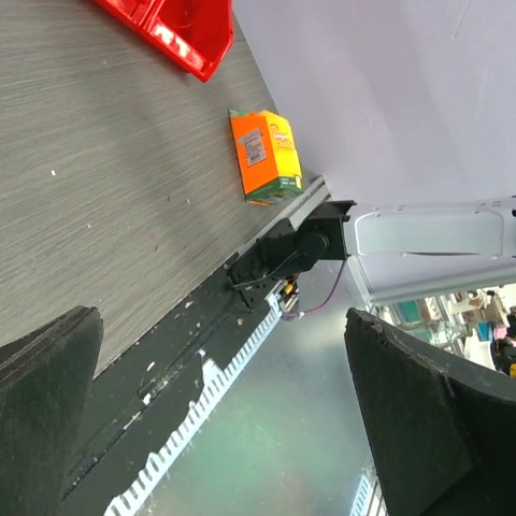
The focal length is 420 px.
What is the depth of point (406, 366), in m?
0.098
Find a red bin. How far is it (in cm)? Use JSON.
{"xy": [190, 31], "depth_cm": 63.6}
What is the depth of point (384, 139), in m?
0.793
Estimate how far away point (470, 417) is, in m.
0.073
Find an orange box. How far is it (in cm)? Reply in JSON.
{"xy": [264, 142], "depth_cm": 62.9}
